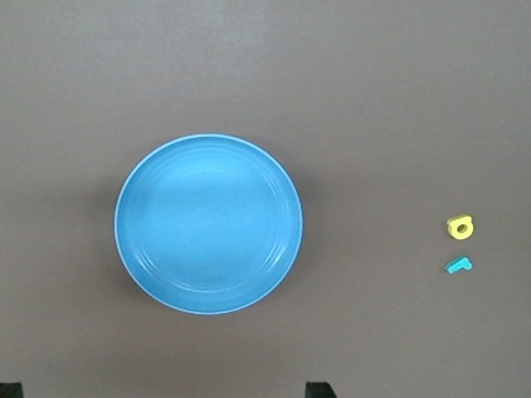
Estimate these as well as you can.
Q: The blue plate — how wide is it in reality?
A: 19.8 centimeters.
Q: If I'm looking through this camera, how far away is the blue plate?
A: 51.8 centimeters.
